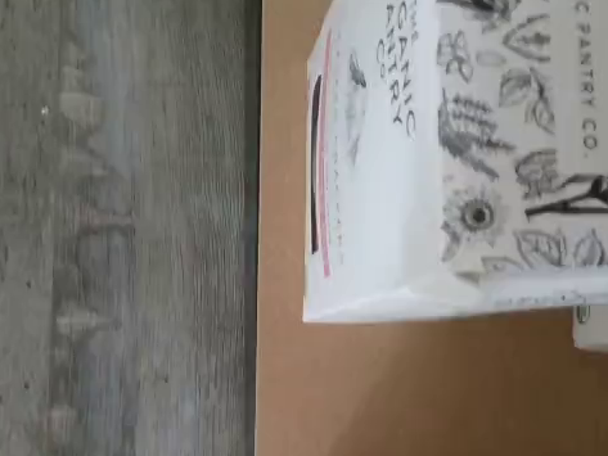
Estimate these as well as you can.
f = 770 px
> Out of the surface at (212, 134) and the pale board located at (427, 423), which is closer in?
pale board located at (427, 423)
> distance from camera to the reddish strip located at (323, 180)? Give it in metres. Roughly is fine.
0.28
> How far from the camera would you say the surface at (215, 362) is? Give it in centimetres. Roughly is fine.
39
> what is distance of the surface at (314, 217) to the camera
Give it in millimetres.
296
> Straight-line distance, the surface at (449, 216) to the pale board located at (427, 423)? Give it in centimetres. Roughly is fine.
19
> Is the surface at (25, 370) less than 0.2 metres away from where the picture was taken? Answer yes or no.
no
